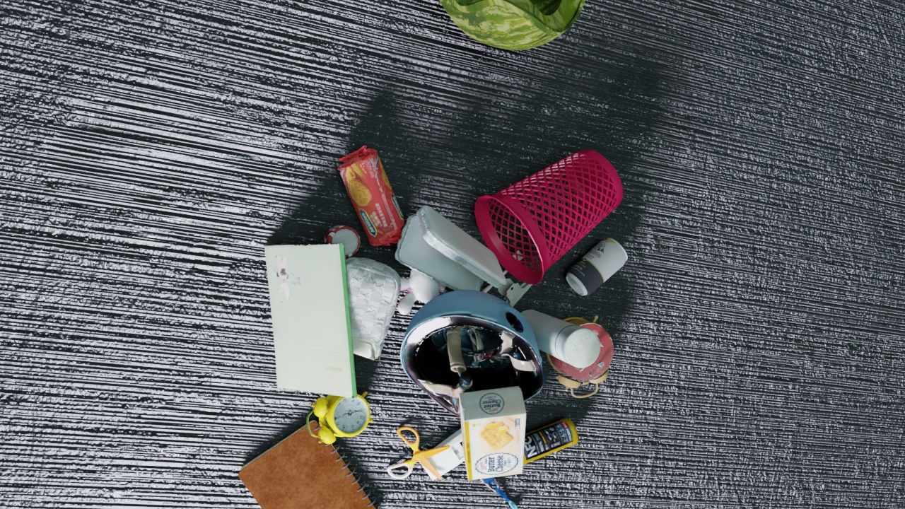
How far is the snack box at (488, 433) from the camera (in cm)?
113.2
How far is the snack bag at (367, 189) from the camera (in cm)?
113.2
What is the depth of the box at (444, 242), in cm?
115.9
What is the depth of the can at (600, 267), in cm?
126.2
